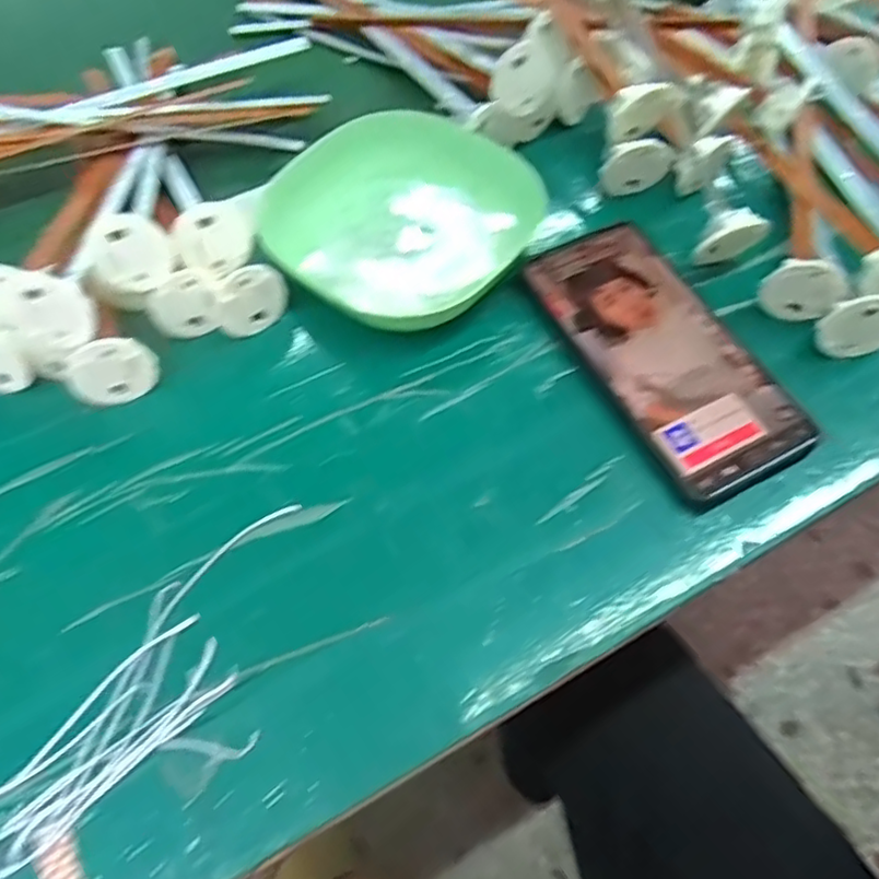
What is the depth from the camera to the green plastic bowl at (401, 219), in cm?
38.0
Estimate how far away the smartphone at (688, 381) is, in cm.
34.7
